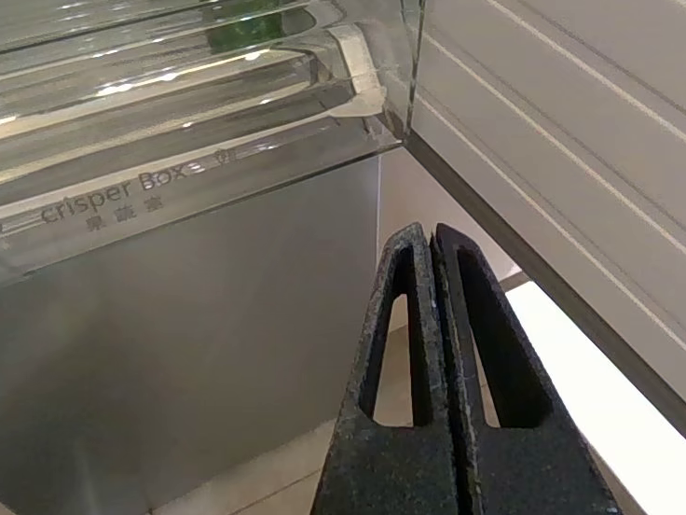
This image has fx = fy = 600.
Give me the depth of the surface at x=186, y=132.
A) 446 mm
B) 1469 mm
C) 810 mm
A
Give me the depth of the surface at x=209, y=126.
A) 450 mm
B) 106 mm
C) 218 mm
A
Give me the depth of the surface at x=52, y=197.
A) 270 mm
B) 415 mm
B
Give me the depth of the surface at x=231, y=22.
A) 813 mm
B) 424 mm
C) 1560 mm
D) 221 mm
B
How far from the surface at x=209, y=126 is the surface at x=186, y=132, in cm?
1.7 cm.
